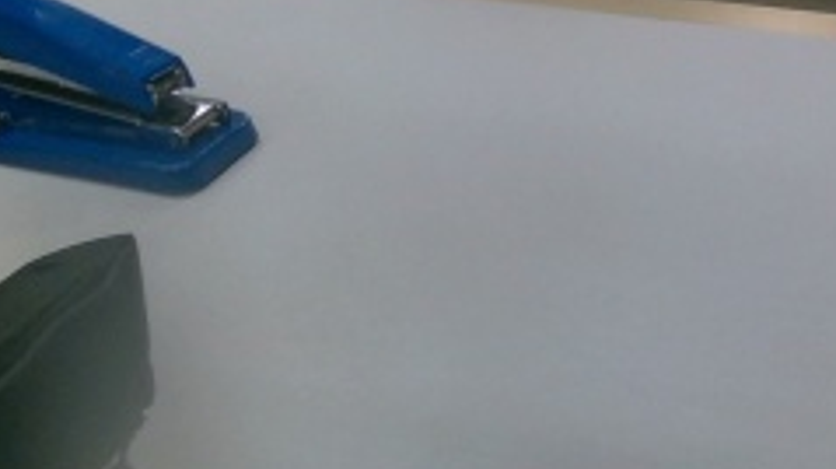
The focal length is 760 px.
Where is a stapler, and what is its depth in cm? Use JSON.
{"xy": [68, 99], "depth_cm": 27.6}
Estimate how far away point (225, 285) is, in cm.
22.4
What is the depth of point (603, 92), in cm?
32.5
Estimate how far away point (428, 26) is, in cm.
39.3
